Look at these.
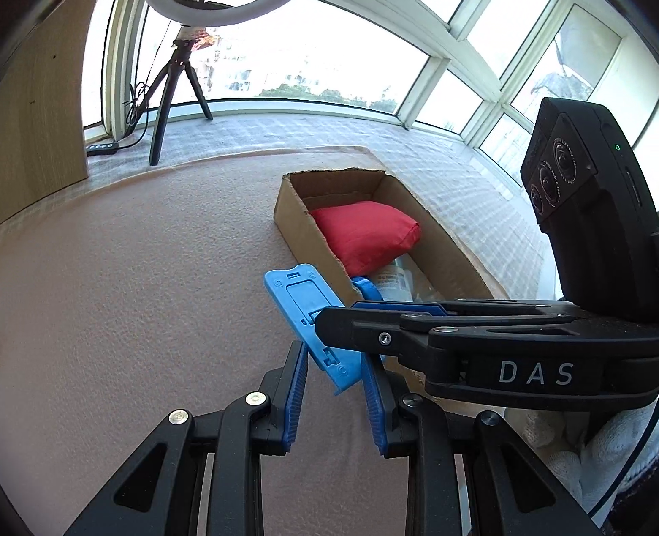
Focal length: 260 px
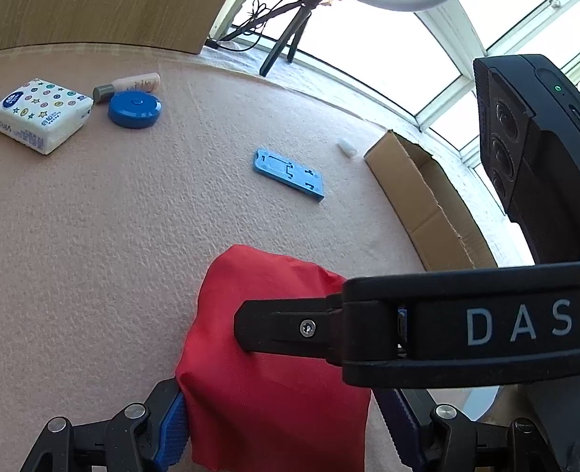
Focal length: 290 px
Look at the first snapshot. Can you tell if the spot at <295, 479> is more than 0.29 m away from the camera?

no

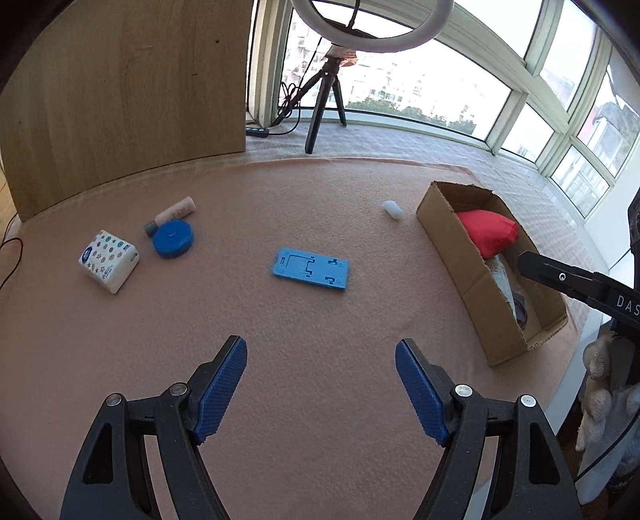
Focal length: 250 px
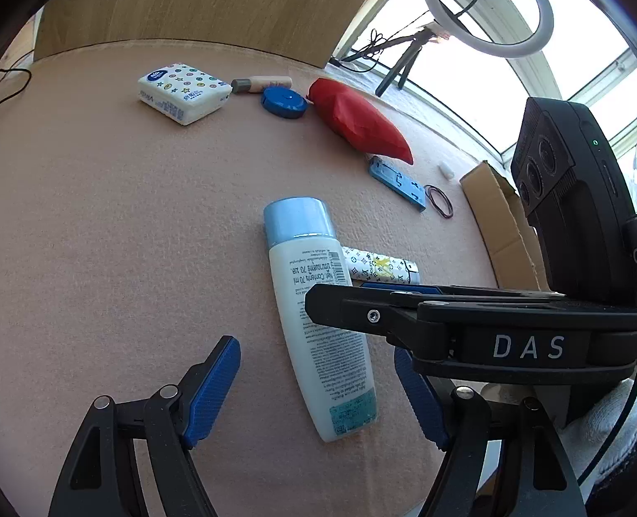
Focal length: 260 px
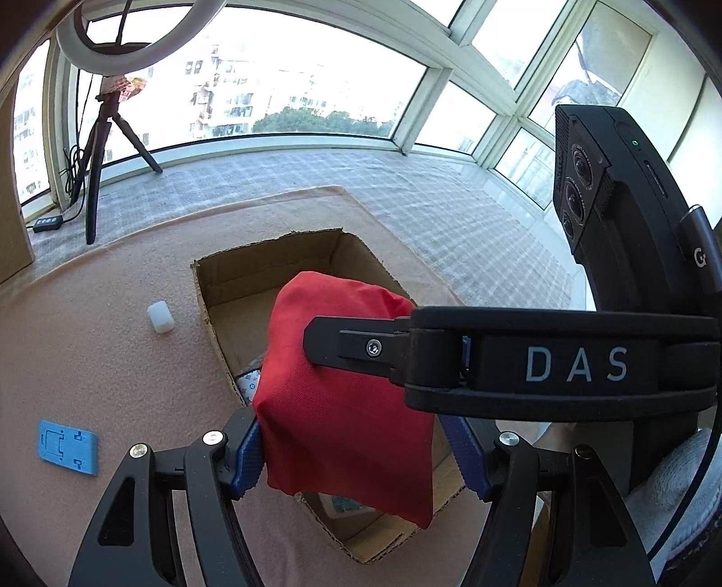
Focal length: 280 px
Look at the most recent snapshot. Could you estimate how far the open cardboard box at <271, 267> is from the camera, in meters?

0.259 m

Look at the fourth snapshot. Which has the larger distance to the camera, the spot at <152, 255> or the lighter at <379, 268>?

the lighter at <379, 268>

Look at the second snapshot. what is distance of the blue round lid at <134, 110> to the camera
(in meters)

0.203 m

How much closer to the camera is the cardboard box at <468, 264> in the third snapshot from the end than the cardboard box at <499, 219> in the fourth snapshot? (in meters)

0.047 m

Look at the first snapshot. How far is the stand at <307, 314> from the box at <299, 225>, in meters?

0.129 m

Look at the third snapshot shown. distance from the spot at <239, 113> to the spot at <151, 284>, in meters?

0.294 m

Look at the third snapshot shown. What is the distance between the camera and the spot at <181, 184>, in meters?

0.304 m

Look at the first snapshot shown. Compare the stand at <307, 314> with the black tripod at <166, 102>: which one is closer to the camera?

the stand

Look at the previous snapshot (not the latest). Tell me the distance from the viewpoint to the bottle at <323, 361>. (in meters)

0.120 m

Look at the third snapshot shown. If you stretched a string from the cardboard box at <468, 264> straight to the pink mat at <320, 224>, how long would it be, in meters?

0.187 m

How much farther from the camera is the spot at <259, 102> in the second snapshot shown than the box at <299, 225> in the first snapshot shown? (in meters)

0.112 m

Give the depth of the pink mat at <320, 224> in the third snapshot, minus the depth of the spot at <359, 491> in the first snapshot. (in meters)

0.150 m

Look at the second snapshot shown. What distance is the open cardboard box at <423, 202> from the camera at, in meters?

0.350 m

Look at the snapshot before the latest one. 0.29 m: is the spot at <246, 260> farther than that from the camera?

no

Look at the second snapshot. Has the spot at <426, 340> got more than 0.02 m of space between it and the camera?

yes

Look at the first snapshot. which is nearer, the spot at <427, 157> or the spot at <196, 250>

the spot at <196, 250>

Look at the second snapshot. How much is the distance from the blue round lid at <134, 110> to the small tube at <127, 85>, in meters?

0.040 m

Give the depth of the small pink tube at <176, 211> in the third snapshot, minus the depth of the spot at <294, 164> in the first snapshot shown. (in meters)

-0.138 m

